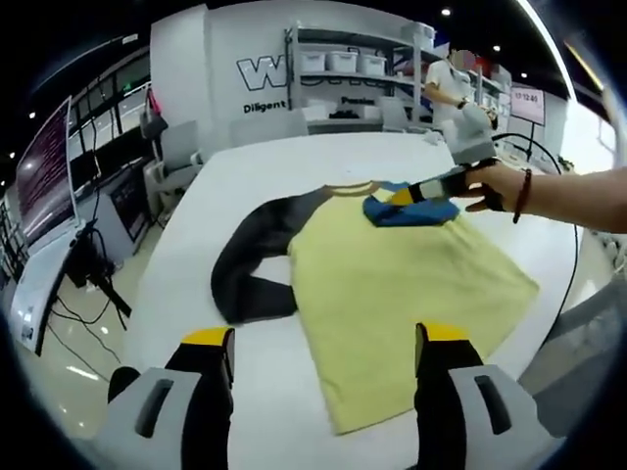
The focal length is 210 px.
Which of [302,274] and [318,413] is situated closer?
[318,413]

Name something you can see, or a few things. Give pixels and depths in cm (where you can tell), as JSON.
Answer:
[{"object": "dark bead bracelet", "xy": [522, 194]}, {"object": "white shelving rack", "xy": [358, 69], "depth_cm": 179.5}, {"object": "white bench", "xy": [294, 166], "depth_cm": 61.5}, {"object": "garment", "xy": [392, 284], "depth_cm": 24.8}]

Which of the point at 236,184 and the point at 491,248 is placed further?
the point at 236,184

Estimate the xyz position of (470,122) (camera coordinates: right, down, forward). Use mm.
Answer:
(185, -136, 173)

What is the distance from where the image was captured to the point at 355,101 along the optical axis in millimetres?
2456

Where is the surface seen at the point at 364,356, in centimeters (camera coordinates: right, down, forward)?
(4.7, 12.1, 17.8)

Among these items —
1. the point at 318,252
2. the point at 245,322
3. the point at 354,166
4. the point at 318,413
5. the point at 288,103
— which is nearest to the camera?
the point at 318,413

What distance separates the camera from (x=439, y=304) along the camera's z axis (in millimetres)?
216

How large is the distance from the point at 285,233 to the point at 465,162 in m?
0.288

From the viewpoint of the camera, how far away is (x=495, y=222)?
346 mm

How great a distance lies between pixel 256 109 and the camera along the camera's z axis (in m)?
2.176

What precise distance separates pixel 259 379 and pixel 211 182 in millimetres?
580

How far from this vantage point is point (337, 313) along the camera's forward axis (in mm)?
221

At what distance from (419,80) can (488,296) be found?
2.760 m

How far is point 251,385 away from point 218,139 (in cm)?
272.6

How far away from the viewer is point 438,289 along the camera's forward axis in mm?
233

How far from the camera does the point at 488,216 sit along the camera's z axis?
366 mm

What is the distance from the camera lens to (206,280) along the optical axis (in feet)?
0.875
